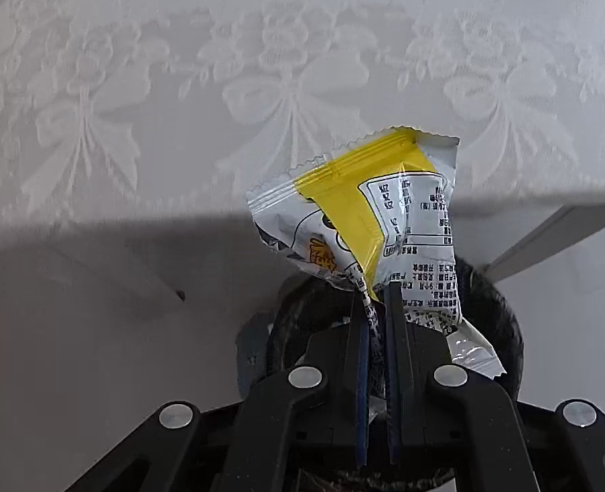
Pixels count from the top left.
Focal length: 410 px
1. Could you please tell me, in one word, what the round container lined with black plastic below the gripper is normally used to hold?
Trash
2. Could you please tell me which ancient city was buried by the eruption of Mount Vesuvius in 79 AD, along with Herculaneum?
Pompeii
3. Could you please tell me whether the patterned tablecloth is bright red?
No, it's whitish
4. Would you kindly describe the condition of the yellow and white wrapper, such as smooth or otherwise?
Crumpled and creased
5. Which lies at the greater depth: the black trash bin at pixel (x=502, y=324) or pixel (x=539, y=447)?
Comparing how far the black trash bin at pixel (x=502, y=324) and pixel (x=539, y=447) are from the camera, the farther is the black trash bin at pixel (x=502, y=324).
